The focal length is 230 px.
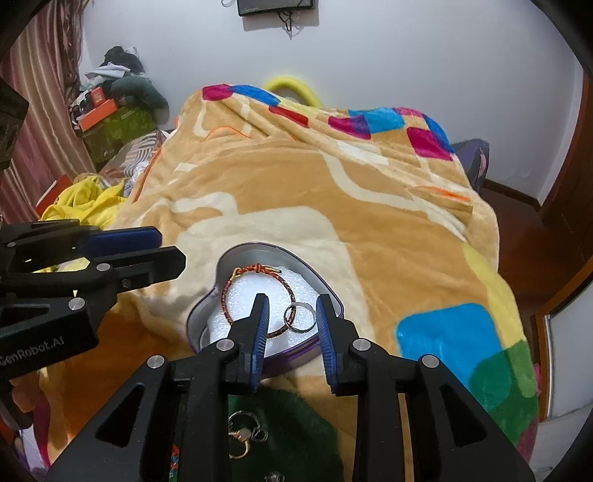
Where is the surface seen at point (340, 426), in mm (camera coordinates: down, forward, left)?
(108, 103, -31)

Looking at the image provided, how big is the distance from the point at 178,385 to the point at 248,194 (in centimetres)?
21.4

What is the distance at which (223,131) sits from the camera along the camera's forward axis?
1.491 feet

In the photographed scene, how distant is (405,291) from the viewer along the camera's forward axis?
0.553 feet

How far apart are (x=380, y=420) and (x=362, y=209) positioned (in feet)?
0.694

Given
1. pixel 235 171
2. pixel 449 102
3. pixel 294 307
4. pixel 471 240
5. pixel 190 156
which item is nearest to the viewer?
pixel 294 307

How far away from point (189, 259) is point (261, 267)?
0.079 m

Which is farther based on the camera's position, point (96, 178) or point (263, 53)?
point (263, 53)

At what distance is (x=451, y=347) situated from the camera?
0.426 ft

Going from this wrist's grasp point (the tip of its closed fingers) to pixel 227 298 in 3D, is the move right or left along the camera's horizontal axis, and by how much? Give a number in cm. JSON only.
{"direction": "left", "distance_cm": 4.6}

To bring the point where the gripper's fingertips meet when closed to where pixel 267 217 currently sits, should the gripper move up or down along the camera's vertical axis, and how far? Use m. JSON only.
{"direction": "up", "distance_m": 0.064}

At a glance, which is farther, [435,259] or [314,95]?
[314,95]

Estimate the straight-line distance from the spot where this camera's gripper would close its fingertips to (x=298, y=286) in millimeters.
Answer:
36

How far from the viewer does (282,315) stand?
0.489ft

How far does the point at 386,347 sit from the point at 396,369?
90 mm

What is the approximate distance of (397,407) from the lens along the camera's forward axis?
1.81 inches

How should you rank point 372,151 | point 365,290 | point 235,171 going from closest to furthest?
1. point 365,290
2. point 235,171
3. point 372,151

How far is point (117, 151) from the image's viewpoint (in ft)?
3.182

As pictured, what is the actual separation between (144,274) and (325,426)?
0.128 metres

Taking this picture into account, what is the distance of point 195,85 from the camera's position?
3.720 feet

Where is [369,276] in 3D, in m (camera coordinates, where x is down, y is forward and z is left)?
(0.026, 0.182, -0.068)

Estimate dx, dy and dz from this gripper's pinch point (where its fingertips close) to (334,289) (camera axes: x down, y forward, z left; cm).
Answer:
(-0.2, 5.0, -3.6)

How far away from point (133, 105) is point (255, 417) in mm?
1783

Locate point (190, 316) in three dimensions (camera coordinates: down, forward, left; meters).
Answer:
(0.046, 0.135, 0.064)

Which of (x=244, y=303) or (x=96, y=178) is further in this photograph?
(x=96, y=178)

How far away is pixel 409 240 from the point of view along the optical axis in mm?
204

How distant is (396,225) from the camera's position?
0.712 ft
